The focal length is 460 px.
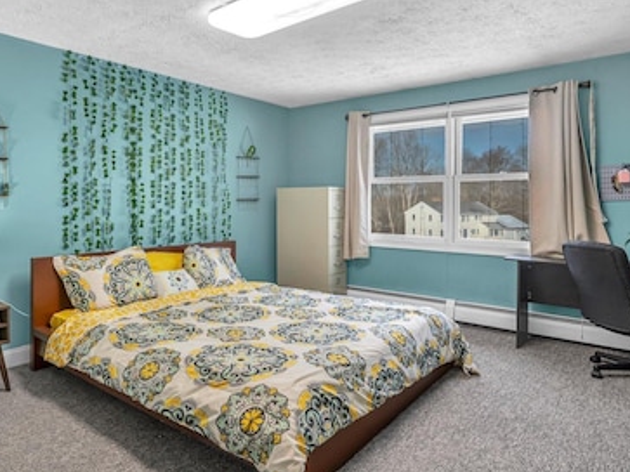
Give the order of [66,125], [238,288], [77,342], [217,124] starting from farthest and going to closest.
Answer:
[217,124] → [238,288] → [66,125] → [77,342]

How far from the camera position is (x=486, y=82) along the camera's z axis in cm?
476

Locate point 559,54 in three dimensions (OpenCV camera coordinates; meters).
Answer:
(1.92, -1.49, 4.12)

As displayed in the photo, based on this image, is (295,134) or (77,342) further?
(295,134)

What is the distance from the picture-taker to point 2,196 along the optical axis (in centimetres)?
294

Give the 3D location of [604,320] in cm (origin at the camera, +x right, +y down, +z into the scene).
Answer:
(192, 56, 367)

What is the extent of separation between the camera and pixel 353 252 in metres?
5.39

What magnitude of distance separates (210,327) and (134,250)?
46.7 inches

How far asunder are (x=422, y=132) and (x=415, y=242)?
118cm

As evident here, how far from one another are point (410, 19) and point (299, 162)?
9.48 ft

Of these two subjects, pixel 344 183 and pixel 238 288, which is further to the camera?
pixel 344 183

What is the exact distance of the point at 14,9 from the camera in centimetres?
248

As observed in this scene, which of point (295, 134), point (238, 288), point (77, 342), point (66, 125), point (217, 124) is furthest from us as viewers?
point (295, 134)

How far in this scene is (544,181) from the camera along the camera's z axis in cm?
451

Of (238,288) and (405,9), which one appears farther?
(238,288)

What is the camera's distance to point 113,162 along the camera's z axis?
368 centimetres

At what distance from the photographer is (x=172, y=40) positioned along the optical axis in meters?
3.20

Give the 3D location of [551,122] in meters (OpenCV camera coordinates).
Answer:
(1.98, -1.01, 4.43)

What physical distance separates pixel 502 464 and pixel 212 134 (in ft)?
12.0

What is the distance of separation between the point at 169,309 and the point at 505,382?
2360 mm

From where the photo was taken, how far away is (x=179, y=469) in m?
2.11

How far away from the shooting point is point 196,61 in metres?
3.74

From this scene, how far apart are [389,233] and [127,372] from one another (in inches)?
146
